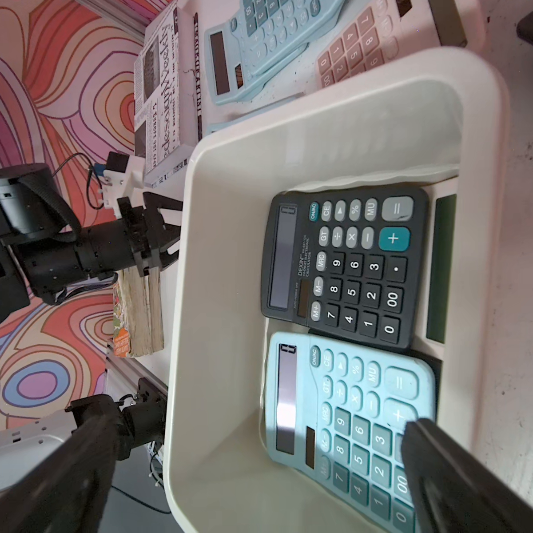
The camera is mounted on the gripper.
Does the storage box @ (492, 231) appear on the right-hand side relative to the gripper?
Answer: Yes.
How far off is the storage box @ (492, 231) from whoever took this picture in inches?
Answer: 4.3 inches.
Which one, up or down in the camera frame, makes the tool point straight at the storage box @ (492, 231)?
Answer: Up.
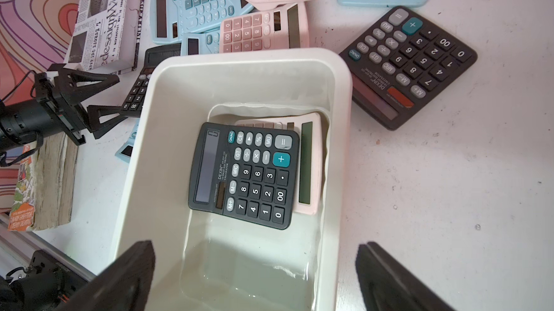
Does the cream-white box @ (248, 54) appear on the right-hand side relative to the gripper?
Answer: No.
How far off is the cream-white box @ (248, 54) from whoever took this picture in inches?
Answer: 8.1 inches.
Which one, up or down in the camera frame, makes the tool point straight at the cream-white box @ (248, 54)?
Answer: Up.
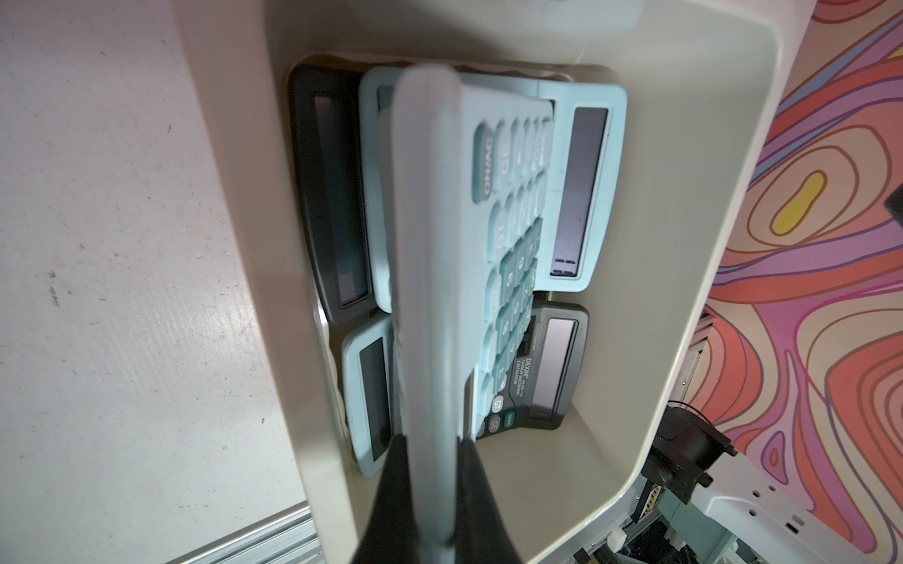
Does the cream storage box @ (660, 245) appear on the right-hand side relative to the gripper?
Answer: Yes.
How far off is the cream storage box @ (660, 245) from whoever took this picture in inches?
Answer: 8.3 inches.
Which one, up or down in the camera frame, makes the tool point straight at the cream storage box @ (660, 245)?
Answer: Up.
